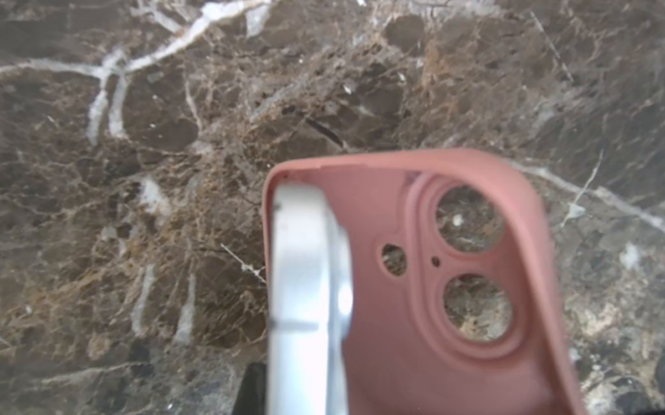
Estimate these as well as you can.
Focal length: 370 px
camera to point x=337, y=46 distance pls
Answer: 5.6 in
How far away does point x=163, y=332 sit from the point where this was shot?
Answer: 5.2 in
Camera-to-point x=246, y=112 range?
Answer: 5.4 in
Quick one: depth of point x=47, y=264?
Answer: 4.9 in
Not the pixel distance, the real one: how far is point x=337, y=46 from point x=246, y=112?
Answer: 1.7 in
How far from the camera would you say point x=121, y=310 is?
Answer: 5.1 in
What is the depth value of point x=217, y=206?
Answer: 5.3 in
